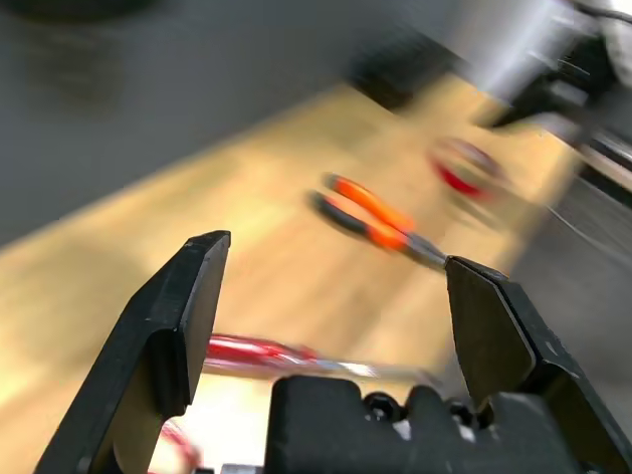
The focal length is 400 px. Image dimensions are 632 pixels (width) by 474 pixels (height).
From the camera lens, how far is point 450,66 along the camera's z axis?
1.967 ft

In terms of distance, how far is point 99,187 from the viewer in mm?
306

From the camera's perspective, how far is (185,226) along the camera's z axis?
348 millimetres

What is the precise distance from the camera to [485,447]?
5.6 cm

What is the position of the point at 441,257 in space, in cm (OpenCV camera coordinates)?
(11.6, 1.9, 36.4)

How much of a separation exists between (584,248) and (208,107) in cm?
153.5

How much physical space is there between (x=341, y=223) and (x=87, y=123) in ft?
0.721

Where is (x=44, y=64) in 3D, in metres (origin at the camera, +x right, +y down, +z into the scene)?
(-0.159, -0.101, 0.228)

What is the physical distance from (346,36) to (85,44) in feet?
1.029

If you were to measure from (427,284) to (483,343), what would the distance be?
262 mm

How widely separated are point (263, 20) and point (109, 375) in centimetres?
35.3

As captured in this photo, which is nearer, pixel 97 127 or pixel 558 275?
pixel 97 127

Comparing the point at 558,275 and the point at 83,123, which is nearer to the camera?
the point at 83,123

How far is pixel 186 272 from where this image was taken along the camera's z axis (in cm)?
9.5

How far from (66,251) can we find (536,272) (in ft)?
4.421

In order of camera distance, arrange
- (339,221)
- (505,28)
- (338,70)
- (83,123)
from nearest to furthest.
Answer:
(83,123) < (339,221) < (338,70) < (505,28)

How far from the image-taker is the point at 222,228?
355 mm

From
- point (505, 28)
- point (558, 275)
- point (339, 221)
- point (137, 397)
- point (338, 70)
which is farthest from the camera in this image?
point (558, 275)

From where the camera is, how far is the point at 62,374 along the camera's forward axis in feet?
0.820

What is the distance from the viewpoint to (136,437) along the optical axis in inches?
2.85

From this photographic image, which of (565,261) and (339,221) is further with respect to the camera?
(565,261)

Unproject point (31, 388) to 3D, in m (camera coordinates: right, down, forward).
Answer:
(-0.178, 0.094, 0.241)

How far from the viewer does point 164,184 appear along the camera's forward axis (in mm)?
357
